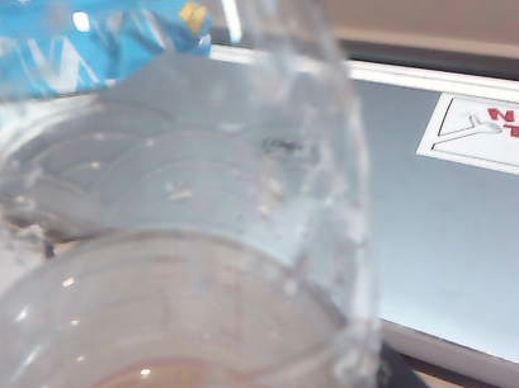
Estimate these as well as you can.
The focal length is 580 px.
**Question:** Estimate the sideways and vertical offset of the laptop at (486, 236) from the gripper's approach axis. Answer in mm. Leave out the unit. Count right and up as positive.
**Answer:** (143, -104)

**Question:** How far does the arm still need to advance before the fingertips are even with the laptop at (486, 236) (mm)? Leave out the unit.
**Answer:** 140

